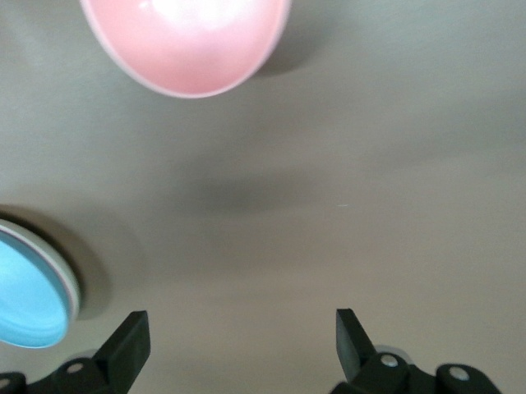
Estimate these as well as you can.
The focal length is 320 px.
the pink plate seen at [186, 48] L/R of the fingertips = left
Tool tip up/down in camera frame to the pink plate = up
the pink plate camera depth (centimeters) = 25.0
